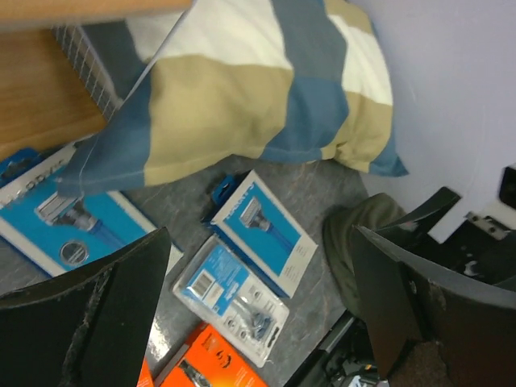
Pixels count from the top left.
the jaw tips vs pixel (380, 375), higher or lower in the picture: higher
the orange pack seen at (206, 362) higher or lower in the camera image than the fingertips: lower
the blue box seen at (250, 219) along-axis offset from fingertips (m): 0.204
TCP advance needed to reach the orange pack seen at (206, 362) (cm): 1.2
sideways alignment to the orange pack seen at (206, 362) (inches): 2.8 to the left
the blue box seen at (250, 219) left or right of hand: left
